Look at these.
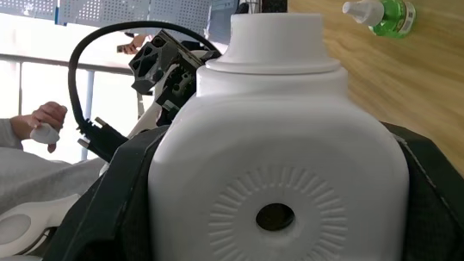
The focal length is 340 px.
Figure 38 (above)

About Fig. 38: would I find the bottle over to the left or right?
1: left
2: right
2

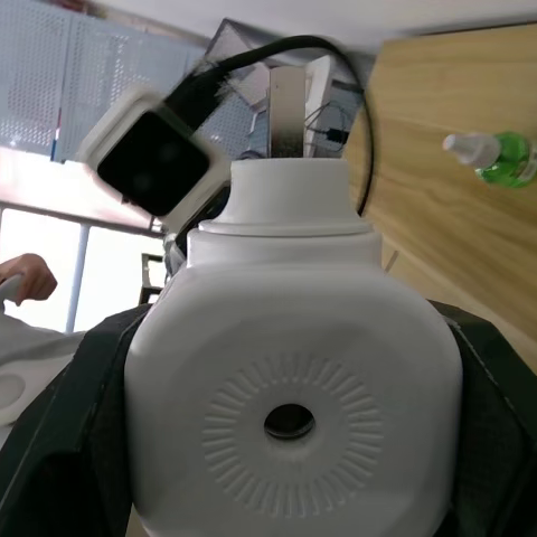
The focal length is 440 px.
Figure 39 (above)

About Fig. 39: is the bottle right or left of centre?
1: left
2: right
2

